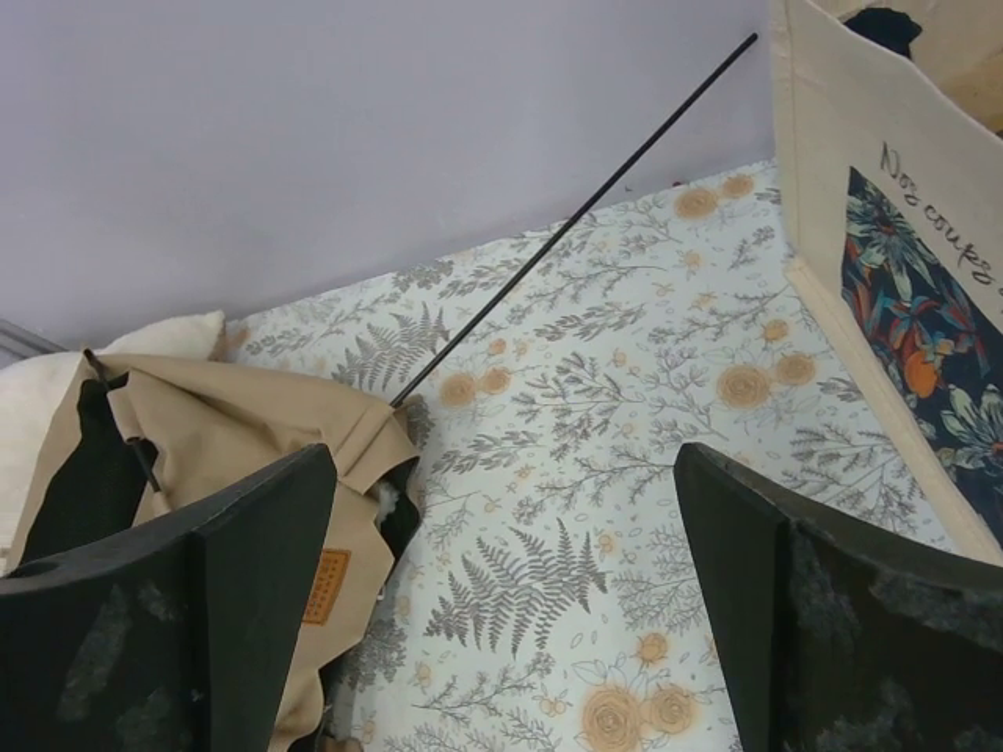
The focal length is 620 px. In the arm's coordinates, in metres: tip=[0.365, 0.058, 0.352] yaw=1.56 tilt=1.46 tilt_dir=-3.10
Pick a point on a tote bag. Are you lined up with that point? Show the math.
Tote bag: at (889, 171)
Spot straight below the gripper: (719, 663)
Error right in the picture ≈ 0.153 m
Error up in the picture ≈ 0.198 m
Picture right, in the arm's axes = (cos(yaw), sin(yaw)) = (cos(1.56), sin(1.56)) = (0.011, 1.000)
Picture up, in the arm's axes = (-sin(yaw), cos(yaw)) = (-1.000, 0.011)
Move = error right × picture right + error up × picture up = 0.153 × (0.011, 1.000) + 0.198 × (-1.000, 0.011) = (-0.196, 0.155) m
Target = tip + move = (0.365, 0.058) + (-0.196, 0.155) = (0.169, 0.213) m
Length of the move = √((-0.196)² + 0.155²) = 0.250 m
Lined up (within 0.02 m)? 0.250 ≥ 0.02, so no
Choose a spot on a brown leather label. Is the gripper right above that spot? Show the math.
Brown leather label: at (333, 567)
Spot straight below the gripper: (719, 663)
Error right in the picture ≈ -0.295 m
Error up in the picture ≈ 0.089 m
Picture right, in the arm's axes = (cos(yaw), sin(yaw)) = (cos(1.56), sin(1.56)) = (0.011, 1.000)
Picture up, in the arm's axes = (-sin(yaw), cos(yaw)) = (-1.000, 0.011)
Move = error right × picture right + error up × picture up = -0.295 × (0.011, 1.000) + 0.089 × (-1.000, 0.011) = (-0.092, -0.294) m
Target = tip + move = (0.365, 0.058) + (-0.092, -0.294) = (0.273, -0.236) m
Length of the move = √((-0.092)² + (-0.294)²) = 0.308 m
Lined up (within 0.02 m)? 0.308 ≥ 0.02, so no
